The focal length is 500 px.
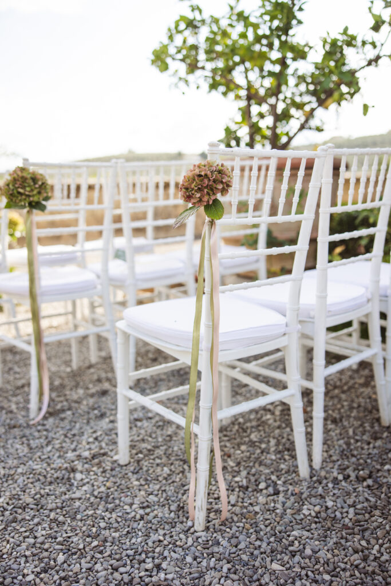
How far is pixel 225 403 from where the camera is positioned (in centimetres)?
206

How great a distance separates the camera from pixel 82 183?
2412mm

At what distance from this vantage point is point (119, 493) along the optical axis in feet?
5.24

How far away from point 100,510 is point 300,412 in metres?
0.69

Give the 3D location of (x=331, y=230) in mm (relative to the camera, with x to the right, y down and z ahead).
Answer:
(951, -434, 3510)

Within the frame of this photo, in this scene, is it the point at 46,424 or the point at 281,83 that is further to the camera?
the point at 281,83

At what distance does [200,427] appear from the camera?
140 cm

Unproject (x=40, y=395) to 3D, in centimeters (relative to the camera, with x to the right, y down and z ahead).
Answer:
(-72, 48, 234)

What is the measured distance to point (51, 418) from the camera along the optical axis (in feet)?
6.97

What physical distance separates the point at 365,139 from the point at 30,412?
278 centimetres

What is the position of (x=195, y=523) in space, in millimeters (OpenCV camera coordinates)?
(0, 650, 1415)

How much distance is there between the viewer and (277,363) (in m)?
2.72

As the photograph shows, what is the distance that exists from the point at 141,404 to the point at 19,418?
2.52ft

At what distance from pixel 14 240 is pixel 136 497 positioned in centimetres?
360

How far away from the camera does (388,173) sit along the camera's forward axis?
5.99 ft

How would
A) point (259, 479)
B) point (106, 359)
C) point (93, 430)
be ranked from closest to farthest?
point (259, 479) < point (93, 430) < point (106, 359)

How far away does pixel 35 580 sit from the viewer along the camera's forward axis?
1.22m

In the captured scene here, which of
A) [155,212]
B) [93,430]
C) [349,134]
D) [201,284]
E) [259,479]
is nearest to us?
[201,284]

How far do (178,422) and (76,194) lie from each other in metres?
3.93

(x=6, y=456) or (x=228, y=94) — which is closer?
(x=6, y=456)

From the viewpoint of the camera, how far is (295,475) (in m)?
1.70

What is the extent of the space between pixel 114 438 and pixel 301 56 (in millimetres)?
2394

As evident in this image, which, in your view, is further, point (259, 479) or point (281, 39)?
point (281, 39)
